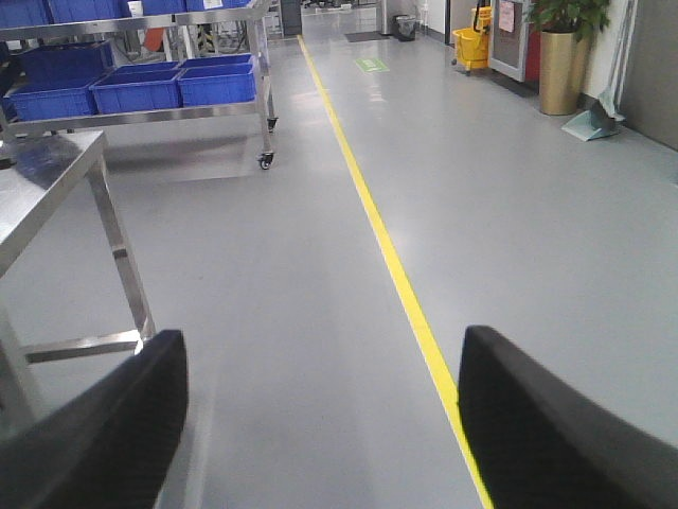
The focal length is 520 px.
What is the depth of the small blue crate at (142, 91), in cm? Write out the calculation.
True span ≈ 44.4 cm
Edges: (95, 94), (177, 89)
Span in pixels = √((177 - 95)² + (94 - 89)²) = 82 px
Distance from the camera = focal length × true span / span in pixels = 520 × 44.4 / 82 = 281.6 cm
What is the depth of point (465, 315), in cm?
168.6
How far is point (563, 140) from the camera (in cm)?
305.6
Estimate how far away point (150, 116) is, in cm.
283.5
